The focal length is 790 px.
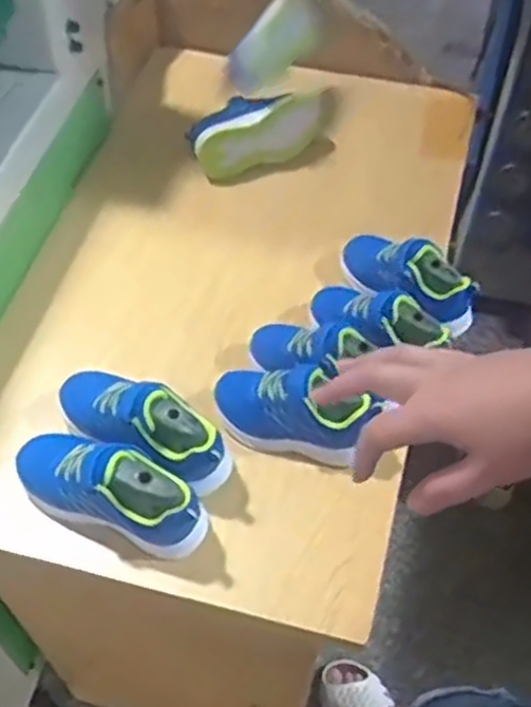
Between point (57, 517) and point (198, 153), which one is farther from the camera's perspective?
point (198, 153)

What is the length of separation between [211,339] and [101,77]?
392 mm

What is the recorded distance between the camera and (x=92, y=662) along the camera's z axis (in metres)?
1.038

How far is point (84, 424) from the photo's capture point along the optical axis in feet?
2.525

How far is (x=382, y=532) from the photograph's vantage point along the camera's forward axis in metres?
0.706

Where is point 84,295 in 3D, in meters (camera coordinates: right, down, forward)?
(-0.216, -0.066, 0.957)

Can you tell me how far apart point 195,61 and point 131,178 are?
0.730 feet

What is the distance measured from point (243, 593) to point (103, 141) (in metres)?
0.647

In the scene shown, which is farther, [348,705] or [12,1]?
[348,705]

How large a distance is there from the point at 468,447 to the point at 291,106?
2.305ft

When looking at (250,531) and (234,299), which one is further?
(234,299)

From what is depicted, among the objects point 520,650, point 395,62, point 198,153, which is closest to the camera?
point 198,153

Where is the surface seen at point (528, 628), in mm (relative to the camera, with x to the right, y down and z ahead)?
(467, 490, 1376)

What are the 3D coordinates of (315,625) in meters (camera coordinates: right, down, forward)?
(0.044, 0.240, 0.678)

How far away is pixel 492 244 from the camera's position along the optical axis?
1657mm

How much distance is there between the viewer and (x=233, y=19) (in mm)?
1112

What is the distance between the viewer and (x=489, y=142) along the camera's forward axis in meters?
1.599

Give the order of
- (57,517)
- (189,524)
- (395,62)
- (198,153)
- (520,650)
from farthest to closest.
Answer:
1. (520,650)
2. (395,62)
3. (198,153)
4. (57,517)
5. (189,524)

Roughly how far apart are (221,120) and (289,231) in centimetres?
16.1

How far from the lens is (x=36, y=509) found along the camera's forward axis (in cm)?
74.8

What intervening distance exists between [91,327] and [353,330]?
13.00 inches

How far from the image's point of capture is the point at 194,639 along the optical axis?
0.975 metres

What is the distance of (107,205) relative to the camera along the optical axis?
1.019 meters
